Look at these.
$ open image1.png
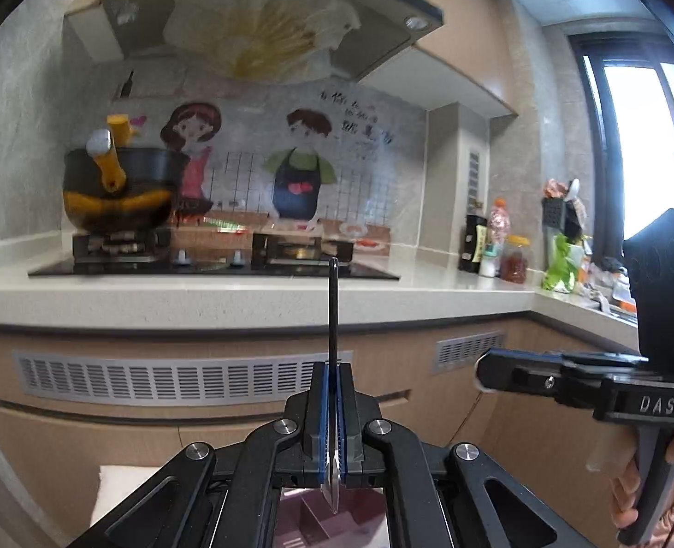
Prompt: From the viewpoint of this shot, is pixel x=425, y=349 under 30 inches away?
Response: yes

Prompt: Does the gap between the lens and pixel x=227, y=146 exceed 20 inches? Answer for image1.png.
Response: yes

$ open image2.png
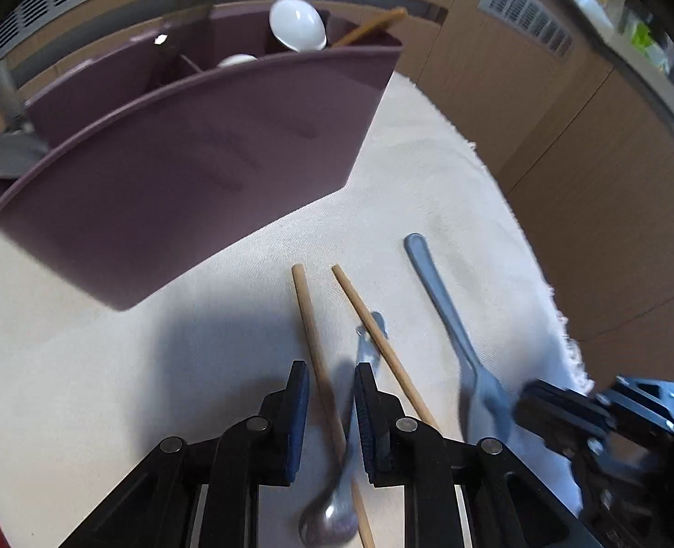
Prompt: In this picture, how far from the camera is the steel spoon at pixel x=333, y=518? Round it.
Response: Close to 4 inches.

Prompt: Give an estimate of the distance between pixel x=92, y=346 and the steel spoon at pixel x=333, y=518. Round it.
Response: The distance is about 6 inches.

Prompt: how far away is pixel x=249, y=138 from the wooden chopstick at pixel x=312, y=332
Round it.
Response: Straight line: 4 inches.

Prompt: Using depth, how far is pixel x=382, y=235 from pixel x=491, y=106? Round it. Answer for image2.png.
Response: Approximately 18 inches.

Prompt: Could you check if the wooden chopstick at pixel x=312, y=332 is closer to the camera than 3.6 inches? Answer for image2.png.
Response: no

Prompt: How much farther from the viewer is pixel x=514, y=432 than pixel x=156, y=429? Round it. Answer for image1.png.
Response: That's about 12 inches.

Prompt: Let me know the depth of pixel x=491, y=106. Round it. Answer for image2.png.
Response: It's roughly 16 inches from the lens.

